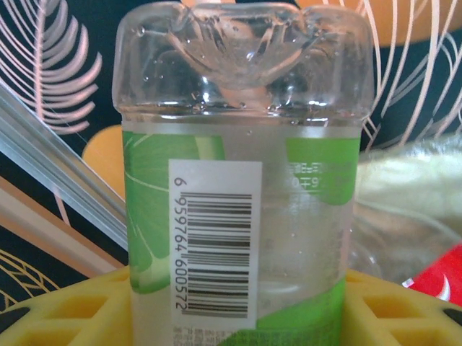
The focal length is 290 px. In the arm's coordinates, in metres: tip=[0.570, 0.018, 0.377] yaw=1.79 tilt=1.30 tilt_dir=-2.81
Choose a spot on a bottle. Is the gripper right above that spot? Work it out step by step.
Bottle: at (242, 101)
Where the gripper would land: (233, 278)
Error right in the picture ≈ 0.022 m
Error up in the picture ≈ 0.008 m
Picture right, in the arm's axes = (cos(yaw), sin(yaw)) = (cos(1.79), sin(1.79)) = (-0.217, 0.976)
Picture up, in the arm's axes = (-sin(yaw), cos(yaw)) = (-0.976, -0.217)
Move = error right × picture right + error up × picture up = 0.022 × (-0.217, 0.976) + 0.008 × (-0.976, -0.217) = (-0.013, 0.020) m
Goal = tip + move = (0.570, 0.018) + (-0.013, 0.020) = (0.557, 0.038) m
Distance to move = √((-0.013)² + 0.020²) = 0.024 m
Lined up (within 0.02 m)? 0.024 ≥ 0.02, so no
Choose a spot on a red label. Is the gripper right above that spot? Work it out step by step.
Red label: at (440, 281)
Where the gripper would land: (233, 278)
Error right in the picture ≈ 0.069 m
Error up in the picture ≈ 0.007 m
Picture right, in the arm's axes = (cos(yaw), sin(yaw)) = (cos(1.79), sin(1.79)) = (-0.217, 0.976)
Picture up, in the arm's axes = (-sin(yaw), cos(yaw)) = (-0.976, -0.217)
Move = error right × picture right + error up × picture up = 0.069 × (-0.217, 0.976) + 0.007 × (-0.976, -0.217) = (-0.022, 0.066) m
Goal = tip + move = (0.570, 0.018) + (-0.022, 0.066) = (0.548, 0.084) m
Distance to move = √((-0.022)² + 0.066²) = 0.070 m
Lined up (within 0.02 m)? 0.070 ≥ 0.02, so no
